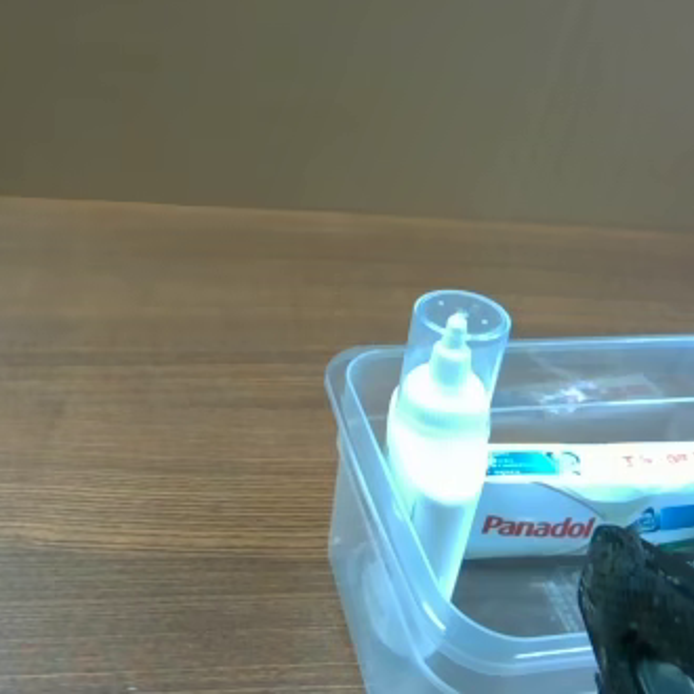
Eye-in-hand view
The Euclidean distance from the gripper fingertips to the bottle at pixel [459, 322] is 0.133m.
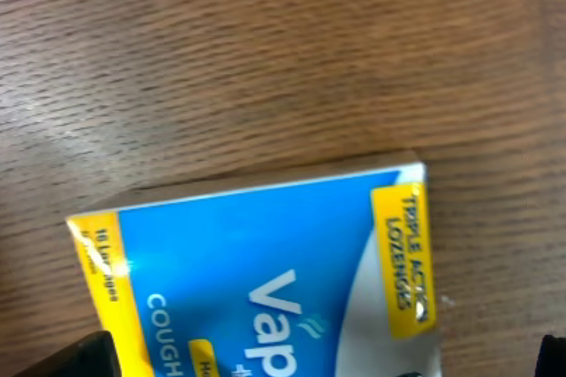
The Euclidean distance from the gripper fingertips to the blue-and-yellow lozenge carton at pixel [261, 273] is 0.024m.
